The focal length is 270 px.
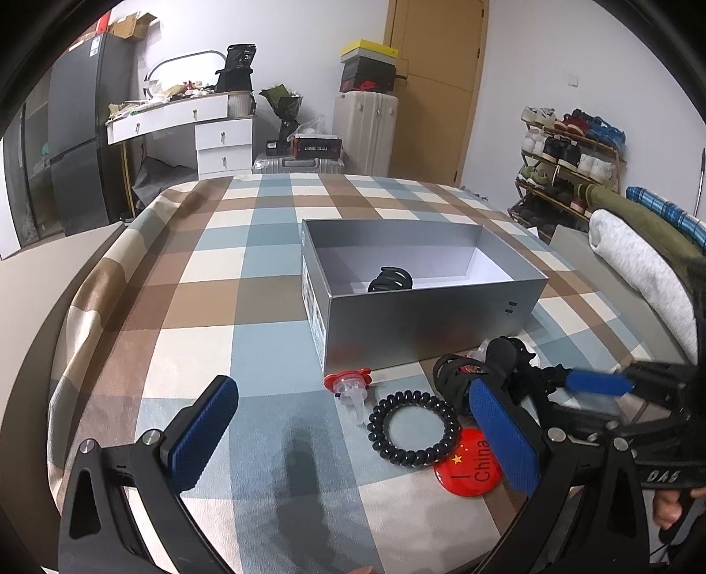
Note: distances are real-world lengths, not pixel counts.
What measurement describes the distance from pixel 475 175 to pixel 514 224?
1.915 m

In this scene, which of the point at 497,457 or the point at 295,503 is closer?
the point at 497,457

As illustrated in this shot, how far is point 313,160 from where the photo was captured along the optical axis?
4.010ft

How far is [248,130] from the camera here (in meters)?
1.222

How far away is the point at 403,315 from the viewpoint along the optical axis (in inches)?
5.77

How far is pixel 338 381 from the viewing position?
15.0 cm

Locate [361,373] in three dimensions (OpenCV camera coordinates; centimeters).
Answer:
(0.5, 4.2, 15.4)

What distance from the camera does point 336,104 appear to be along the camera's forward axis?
1.510 meters

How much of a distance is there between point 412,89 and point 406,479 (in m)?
2.333

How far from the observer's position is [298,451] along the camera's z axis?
12.7 centimetres

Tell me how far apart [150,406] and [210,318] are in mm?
87

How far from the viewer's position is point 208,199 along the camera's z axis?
1.322 feet

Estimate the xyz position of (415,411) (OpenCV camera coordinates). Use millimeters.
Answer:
(38, 68, 154)

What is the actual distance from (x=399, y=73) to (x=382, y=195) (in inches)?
72.97

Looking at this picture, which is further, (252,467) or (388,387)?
(388,387)

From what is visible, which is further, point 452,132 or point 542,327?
point 452,132

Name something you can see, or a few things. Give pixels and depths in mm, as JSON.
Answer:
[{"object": "checked cloth", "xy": [198, 274], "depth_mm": 236}]

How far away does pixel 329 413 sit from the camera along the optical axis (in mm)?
148
